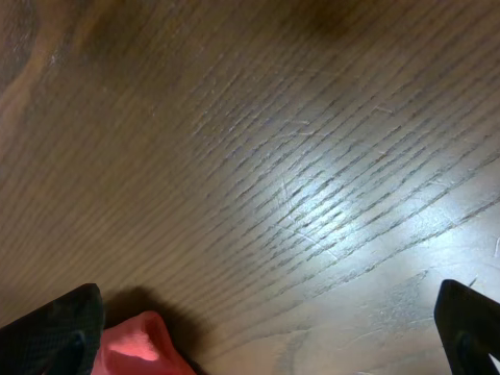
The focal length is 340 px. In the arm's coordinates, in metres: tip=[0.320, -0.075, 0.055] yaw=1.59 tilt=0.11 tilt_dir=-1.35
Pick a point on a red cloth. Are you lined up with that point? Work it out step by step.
Red cloth: at (136, 350)
Spot straight below the gripper: (283, 198)
Gap right in the image ≈ -0.085 m
Gap up in the image ≈ -0.105 m
Image right, in the arm's axes = (cos(yaw), sin(yaw)) = (cos(1.59), sin(1.59)) = (-0.019, 1.000)
Image up, in the arm's axes = (-sin(yaw), cos(yaw)) = (-1.000, -0.019)
Move = gap right × image right + gap up × image up = -0.085 × (-0.019, 1.000) + (-0.105) × (-1.000, -0.019) = (0.107, -0.083) m
Target = tip + move = (0.320, -0.075) + (0.107, -0.083) = (0.427, -0.158) m
Length of the move = √(0.107² + (-0.083)²) = 0.135 m
Lined up (within 0.02 m)? 0.135 ≥ 0.02, so no
